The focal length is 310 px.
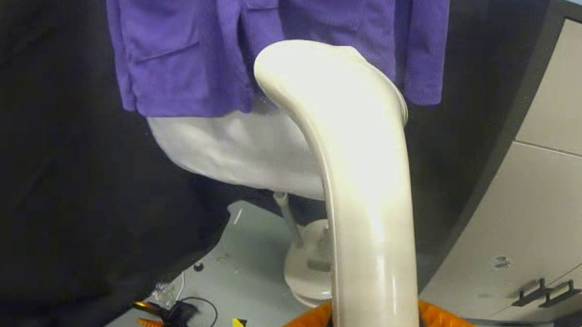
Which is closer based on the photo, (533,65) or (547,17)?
(547,17)

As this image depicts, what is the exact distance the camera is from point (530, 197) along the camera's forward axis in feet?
0.94

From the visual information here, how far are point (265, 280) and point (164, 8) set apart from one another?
1056mm

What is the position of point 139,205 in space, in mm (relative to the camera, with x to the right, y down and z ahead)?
(-485, 142, 906)

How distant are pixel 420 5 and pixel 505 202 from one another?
0.902 feet

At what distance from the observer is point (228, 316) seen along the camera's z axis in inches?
40.23

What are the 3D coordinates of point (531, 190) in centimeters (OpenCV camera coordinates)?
(26.6, 3.6, 27.7)

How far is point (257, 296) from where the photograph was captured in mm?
1050

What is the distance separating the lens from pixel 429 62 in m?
0.25

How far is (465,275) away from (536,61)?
1.615 feet

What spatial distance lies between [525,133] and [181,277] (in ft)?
4.30

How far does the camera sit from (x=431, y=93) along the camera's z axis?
0.899ft

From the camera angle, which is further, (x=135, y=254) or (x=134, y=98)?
(x=135, y=254)

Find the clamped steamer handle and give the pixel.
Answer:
(366, 224)

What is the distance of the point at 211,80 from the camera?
276 millimetres

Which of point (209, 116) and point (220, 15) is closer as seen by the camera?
point (220, 15)

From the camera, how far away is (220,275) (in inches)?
45.29

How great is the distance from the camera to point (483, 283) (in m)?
0.51

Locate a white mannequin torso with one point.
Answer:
(240, 147)
